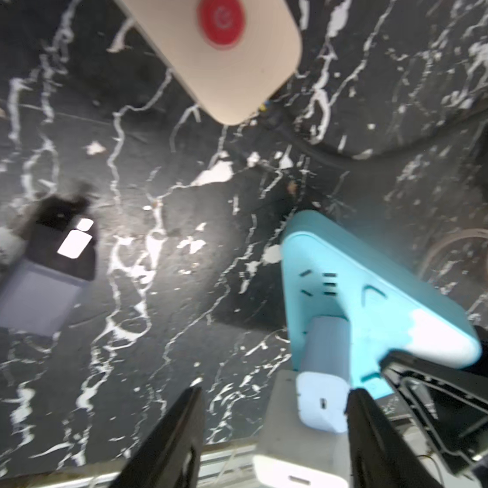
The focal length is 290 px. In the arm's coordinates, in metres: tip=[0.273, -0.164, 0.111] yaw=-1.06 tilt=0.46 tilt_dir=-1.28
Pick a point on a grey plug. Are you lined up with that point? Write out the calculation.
Grey plug: at (36, 294)
Going straight down, the gripper lands at: (202, 240)
Gap right in the image ~ -0.073 m
Gap up in the image ~ 0.011 m (measured in the arm's xy plane; from this camera angle, the point appears below the landing spot)
Image right, in the arm's axes = (cos(yaw), sin(yaw)) = (cos(-1.06), sin(-1.06)) = (0.489, -0.872)
Image up, in the arm's axes = (-sin(yaw), cos(yaw)) = (0.872, 0.489)
Move = gap right * image right + gap up * image up = -0.073 * (0.489, -0.872) + 0.011 * (0.872, 0.489) = (-0.026, 0.069) m
Goal = tip + move = (0.273, -0.164) + (-0.026, 0.069) = (0.247, -0.095) m
Length of the move = sqrt((-0.026)**2 + 0.069**2) = 0.074 m
Lined up (within 0.02 m)? 0.074 >= 0.02, so no
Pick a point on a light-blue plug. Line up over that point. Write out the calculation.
Light-blue plug: at (324, 380)
Going straight down, the gripper lands at: (202, 240)
Gap right in the image ~ 0.036 m
Gap up in the image ~ -0.041 m
Image right, in the arm's axes = (cos(yaw), sin(yaw)) = (cos(-1.06), sin(-1.06)) = (0.489, -0.872)
Image up, in the arm's axes = (-sin(yaw), cos(yaw)) = (0.872, 0.489)
Move = gap right * image right + gap up * image up = 0.036 * (0.489, -0.872) + (-0.041) * (0.872, 0.489) = (-0.018, -0.051) m
Goal = tip + move = (0.273, -0.164) + (-0.018, -0.051) = (0.255, -0.215) m
Length of the move = sqrt((-0.018)**2 + (-0.051)**2) = 0.054 m
Lined up before the move (within 0.02 m)? 0.054 >= 0.02, so no
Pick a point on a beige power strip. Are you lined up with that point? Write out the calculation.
Beige power strip: at (221, 28)
Going straight down, the gripper lands at: (202, 240)
Gap right in the image ~ 0.012 m
Gap up in the image ~ 0.097 m
Image right, in the arm's axes = (cos(yaw), sin(yaw)) = (cos(-1.06), sin(-1.06)) = (0.489, -0.872)
Image up, in the arm's axes = (-sin(yaw), cos(yaw)) = (0.872, 0.489)
Move = gap right * image right + gap up * image up = 0.012 * (0.489, -0.872) + 0.097 * (0.872, 0.489) = (0.090, 0.037) m
Goal = tip + move = (0.273, -0.164) + (0.090, 0.037) = (0.363, -0.127) m
Length of the move = sqrt(0.090**2 + 0.037**2) = 0.097 m
Lined up (within 0.02 m)? 0.097 >= 0.02, so no
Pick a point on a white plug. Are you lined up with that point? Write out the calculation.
White plug: at (298, 458)
Going straight down, the gripper lands at: (202, 240)
Gap right in the image ~ 0.019 m
Gap up in the image ~ -0.083 m
Image right, in the arm's axes = (cos(yaw), sin(yaw)) = (cos(-1.06), sin(-1.06)) = (0.489, -0.872)
Image up, in the arm's axes = (-sin(yaw), cos(yaw)) = (0.872, 0.489)
Move = gap right * image right + gap up * image up = 0.019 * (0.489, -0.872) + (-0.083) * (0.872, 0.489) = (-0.063, -0.057) m
Goal = tip + move = (0.273, -0.164) + (-0.063, -0.057) = (0.210, -0.221) m
Length of the move = sqrt((-0.063)**2 + (-0.057)**2) = 0.085 m
Lined up (within 0.02 m)? 0.085 >= 0.02, so no
